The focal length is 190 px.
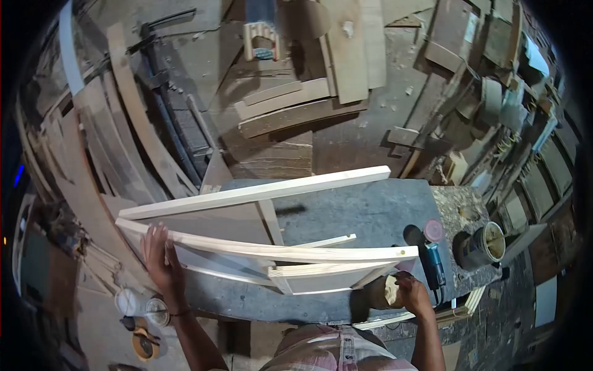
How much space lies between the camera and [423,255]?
60.8 cm

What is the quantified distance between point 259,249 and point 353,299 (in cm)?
50.5

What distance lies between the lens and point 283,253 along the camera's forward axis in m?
0.301

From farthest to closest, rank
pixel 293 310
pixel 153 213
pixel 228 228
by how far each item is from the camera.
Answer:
pixel 228 228 → pixel 293 310 → pixel 153 213

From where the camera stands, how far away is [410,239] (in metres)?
0.665

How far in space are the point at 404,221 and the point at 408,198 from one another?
127 mm

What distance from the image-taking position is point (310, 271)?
0.304 meters

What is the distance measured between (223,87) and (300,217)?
2.107 feet

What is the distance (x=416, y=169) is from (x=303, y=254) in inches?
53.64

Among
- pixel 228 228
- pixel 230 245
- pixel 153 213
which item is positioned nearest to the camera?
pixel 230 245

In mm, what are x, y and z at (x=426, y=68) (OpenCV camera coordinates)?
(557, -515, 562)

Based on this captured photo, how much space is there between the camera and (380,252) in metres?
0.293

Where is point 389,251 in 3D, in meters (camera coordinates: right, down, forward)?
(0.160, 0.108, 0.290)

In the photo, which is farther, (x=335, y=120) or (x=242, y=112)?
(x=335, y=120)

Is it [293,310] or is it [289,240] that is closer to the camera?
[293,310]

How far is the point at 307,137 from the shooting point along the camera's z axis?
0.938 meters

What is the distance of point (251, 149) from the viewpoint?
1059 millimetres

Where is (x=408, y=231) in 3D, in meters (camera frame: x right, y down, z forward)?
(0.471, 0.179, 0.695)

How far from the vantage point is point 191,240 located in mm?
305

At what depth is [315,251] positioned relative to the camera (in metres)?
0.300

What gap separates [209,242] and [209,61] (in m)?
0.693

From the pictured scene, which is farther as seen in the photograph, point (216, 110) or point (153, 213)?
point (216, 110)

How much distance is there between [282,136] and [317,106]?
287 millimetres
